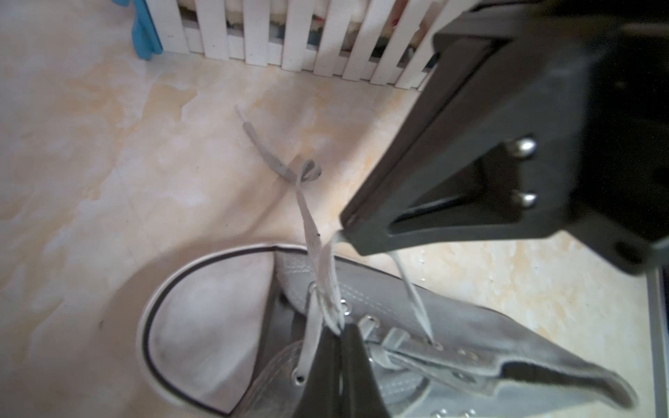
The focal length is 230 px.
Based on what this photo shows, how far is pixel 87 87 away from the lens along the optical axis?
16.5cm

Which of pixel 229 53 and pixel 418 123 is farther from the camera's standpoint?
pixel 229 53

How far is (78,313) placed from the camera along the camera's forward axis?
125 millimetres

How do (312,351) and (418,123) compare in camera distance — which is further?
(312,351)

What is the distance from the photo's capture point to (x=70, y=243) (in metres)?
0.133

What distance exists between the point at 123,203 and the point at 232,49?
144 mm

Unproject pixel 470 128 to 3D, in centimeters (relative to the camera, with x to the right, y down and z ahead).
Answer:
(3.8, -2.1, 6.8)

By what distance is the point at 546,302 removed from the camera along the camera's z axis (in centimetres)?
22.7

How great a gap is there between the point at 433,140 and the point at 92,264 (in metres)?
0.187

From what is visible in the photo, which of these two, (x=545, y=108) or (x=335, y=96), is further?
(x=335, y=96)

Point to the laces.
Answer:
(314,235)

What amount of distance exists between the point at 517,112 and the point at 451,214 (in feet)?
0.141

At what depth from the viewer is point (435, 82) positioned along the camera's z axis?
0.088 m

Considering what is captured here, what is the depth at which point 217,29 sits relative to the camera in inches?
7.30

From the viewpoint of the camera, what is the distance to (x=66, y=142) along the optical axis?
0.150 m

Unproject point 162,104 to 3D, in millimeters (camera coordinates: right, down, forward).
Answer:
(-133, -72, 177)

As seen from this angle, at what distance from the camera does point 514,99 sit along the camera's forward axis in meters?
0.061

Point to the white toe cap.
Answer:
[209,326]

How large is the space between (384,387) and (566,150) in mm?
125
